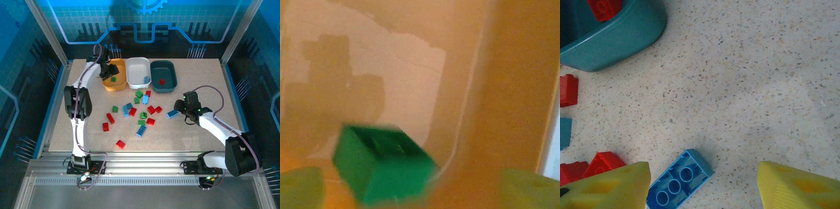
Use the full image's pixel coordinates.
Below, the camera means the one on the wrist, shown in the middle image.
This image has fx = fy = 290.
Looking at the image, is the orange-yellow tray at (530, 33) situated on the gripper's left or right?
Right

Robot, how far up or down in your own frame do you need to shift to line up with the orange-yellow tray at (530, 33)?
18 millimetres up

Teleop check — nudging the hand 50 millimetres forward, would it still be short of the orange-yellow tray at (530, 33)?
Yes

